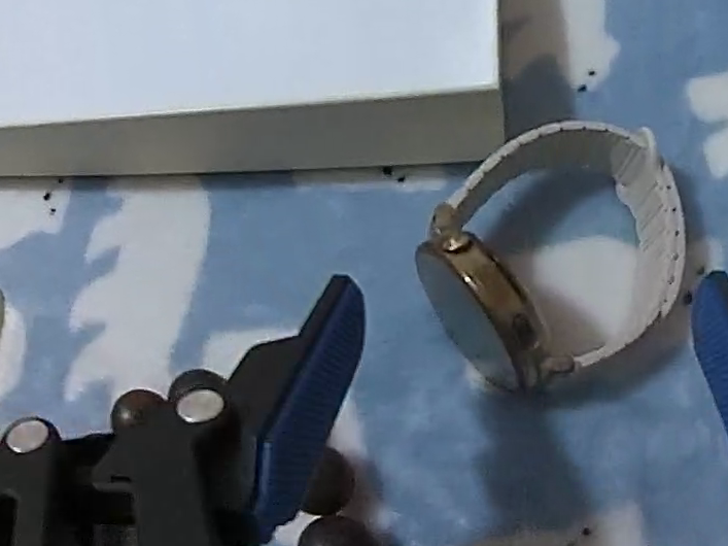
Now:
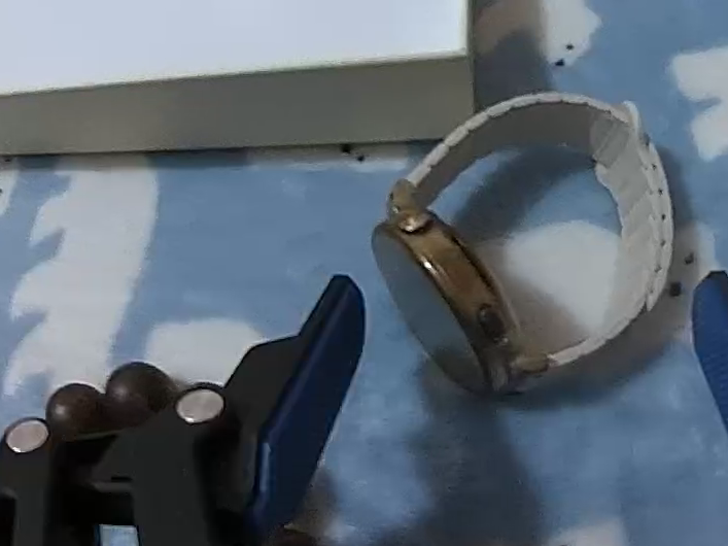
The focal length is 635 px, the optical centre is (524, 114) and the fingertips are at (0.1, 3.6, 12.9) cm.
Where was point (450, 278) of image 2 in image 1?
[488, 290]
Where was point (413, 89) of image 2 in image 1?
[448, 117]
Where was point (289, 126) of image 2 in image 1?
[332, 150]
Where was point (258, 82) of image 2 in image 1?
[307, 113]
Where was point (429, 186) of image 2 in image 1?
[467, 208]
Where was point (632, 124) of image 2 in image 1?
[649, 148]
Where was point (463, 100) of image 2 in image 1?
[495, 126]
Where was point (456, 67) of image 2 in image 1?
[488, 98]
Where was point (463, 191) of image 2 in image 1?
[496, 209]
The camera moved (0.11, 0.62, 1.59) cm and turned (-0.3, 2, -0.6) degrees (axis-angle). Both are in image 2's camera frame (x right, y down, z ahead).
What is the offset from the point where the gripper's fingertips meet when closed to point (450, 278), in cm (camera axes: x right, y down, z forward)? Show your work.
Match in image 1: (488, 290)
Lens distortion: small
Corrected for the turn = (488, 290) rotated by (0.3, -2, 0.6) degrees = (464, 286)
Parallax in x = 464 - 450 = 14 px
Pixels from centre = 464 - 524 = -60 px
Depth = (focal length · move right - pixels from centre · move ahead) / parallax = (635 · 0.11 - (-60) · 1.59) / 14 = (69.85 - (-95.4)) / 14 = 165.25 / 14 = 11.8 cm
Right of the camera = (x - centre x) · depth / focal length = (450 - 524) · 11.8 / 635 = -1.4 cm
Down from the camera = (y - centre y) · depth / focal length = (278 - 114) · 11.8 / 635 = 3.0 cm
Offset = (right, down, depth) - fingertips = (-1.4, 3.0, 11.8) - (0.1, 3.6, 12.9) = (-1.5, -0.6, -1.1) cm
Is that point where the fingertips would close? yes
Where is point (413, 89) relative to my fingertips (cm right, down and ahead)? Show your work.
Match in image 1: (448, 117)
Lens distortion: small
Corrected for the turn = (448, 117) rotated by (0.3, -2, 0.6) degrees = (425, 113)
Parallax in y = 113 - 89 = 24 px
Pixels from centre = 113 - 114 = -1 px
Depth = (focal length · move down - pixels from centre · move ahead) / parallax = (635 · 0.62 - (-1) · 1.59) / 24 = (393.7 - (-1.59)) / 24 = 395.29 / 24 = 16.5 cm
Right of the camera = (x - centre x) · depth / focal length = (413 - 524) · 16.5 / 635 = -2.9 cm
Down from the camera = (y - centre y) · depth / focal length = (89 - 114) · 16.5 / 635 = -0.6 cm
Offset = (right, down, depth) - fingertips = (-2.9, -0.6, 16.5) - (0.1, 3.6, 12.9) = (-3.0, -4.2, 3.6) cm
Is that point where the fingertips would close? no
